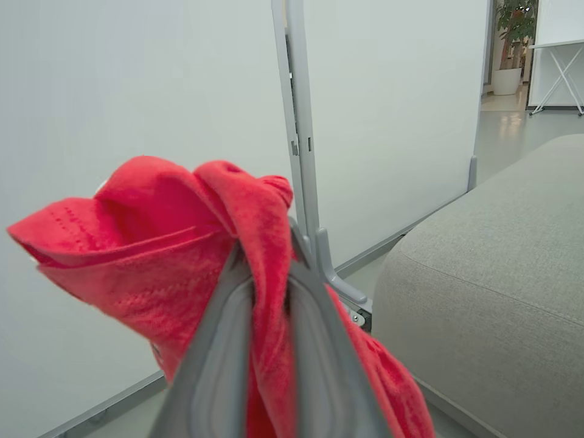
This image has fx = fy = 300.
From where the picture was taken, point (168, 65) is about 49.7 cm away.
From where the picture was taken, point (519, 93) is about 434.8 cm away.
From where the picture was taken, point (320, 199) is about 82.9 cm away.
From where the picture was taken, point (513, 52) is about 402.6 cm away.
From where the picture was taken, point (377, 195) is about 98.6 cm away.
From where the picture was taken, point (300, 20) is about 64.4 cm away.
